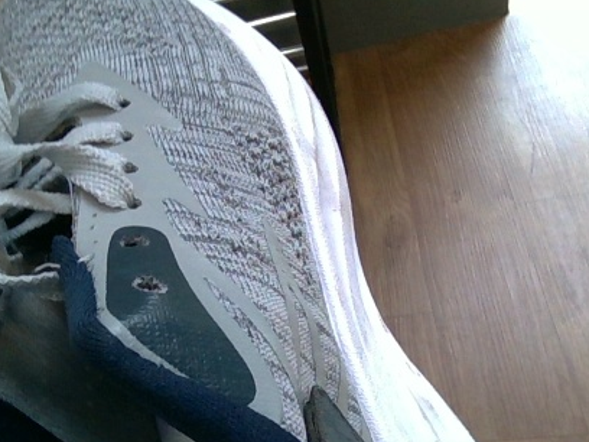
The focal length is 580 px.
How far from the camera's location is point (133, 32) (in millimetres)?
170

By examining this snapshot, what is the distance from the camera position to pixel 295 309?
11.3 cm

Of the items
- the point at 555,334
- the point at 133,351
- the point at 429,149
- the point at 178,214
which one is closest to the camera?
the point at 133,351

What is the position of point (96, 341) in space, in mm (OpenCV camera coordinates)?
(-28, 17, 78)

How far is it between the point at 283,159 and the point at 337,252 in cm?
2.6

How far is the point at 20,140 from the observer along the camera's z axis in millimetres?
156

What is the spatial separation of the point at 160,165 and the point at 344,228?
55mm

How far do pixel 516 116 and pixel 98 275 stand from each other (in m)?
0.765

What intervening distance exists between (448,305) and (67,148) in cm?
56.3

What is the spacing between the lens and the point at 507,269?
2.142 ft

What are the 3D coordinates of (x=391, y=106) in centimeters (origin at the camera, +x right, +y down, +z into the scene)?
(13.3, -15.7, 82.7)

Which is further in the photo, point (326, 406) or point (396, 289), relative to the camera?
point (396, 289)

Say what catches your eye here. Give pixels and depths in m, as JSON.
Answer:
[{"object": "sneaker", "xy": [220, 169], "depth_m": 0.136}]

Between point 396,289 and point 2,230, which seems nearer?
point 2,230

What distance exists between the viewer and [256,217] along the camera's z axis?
0.422 ft

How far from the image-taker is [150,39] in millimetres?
168

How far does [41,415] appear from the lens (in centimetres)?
11.9

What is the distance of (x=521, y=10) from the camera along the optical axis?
0.899 metres
